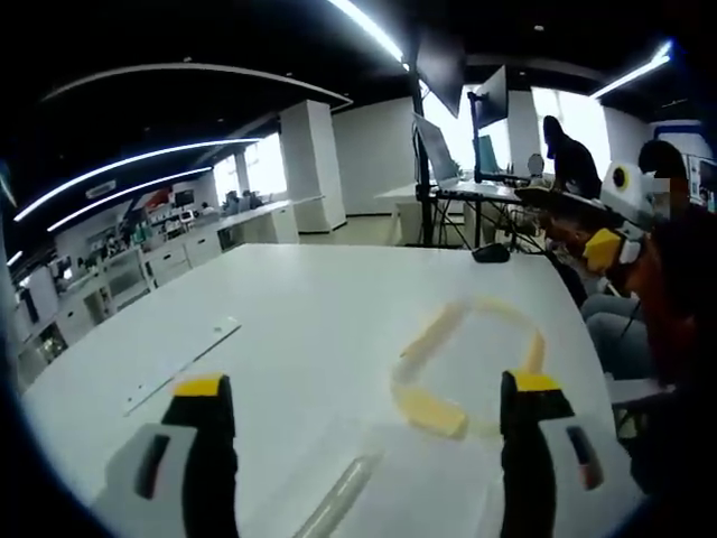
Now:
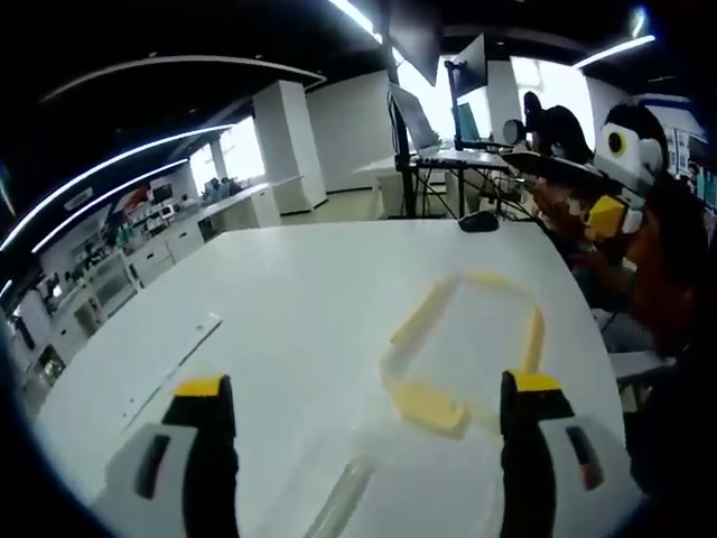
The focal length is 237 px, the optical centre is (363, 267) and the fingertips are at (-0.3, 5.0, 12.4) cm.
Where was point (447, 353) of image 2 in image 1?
[453, 369]
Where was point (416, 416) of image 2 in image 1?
[421, 421]
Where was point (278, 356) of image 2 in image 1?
[292, 362]
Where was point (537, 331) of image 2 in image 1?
[537, 353]
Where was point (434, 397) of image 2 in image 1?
[439, 405]
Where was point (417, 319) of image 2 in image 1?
[427, 338]
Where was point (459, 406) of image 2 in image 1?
[462, 413]
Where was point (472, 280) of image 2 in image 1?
[481, 308]
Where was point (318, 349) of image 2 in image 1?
[332, 358]
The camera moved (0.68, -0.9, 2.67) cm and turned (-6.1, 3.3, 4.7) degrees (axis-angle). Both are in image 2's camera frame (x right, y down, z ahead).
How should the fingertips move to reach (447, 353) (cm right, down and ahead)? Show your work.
Match in image 1: (453, 369)
Lens distortion: too large to triangulate
Estimated depth: about 22.8 cm
Right of the camera: about 8.9 cm
Down from the camera: about 9.1 cm
From the fingertips = (right, down, depth) - fingertips = (8.9, 9.1, 22.8) - (-0.3, 5.0, 12.4) = (9.2, 4.1, 10.4) cm
If I closed now, would that point be between the fingertips? no
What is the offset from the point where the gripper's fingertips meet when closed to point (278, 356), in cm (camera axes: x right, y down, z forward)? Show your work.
Match in image 1: (292, 362)
Lens distortion: small
With the camera's turn undone = (292, 362) rotated by (6.1, -3.3, -4.7) degrees = (287, 341)
Disparity in y = 341 - 356 = -15 px
Pixels from centre = 341 - 267 = 74 px
Depth = (focal length * move down - pixels from centre * move ahead) / disparity = (237 * (-0.9) - 74 * 2.67) / (-15) = (-213.3 - 197.58) / (-15) = -410.88 / (-15) = 27.4 cm
Right of the camera: about -10.9 cm
Down from the camera: about 11.5 cm
From the fingertips = (right, down, depth) - fingertips = (-10.9, 11.5, 27.4) - (-0.3, 5.0, 12.4) = (-10.6, 6.5, 15.0) cm
If I closed now, would that point be between the fingertips? no
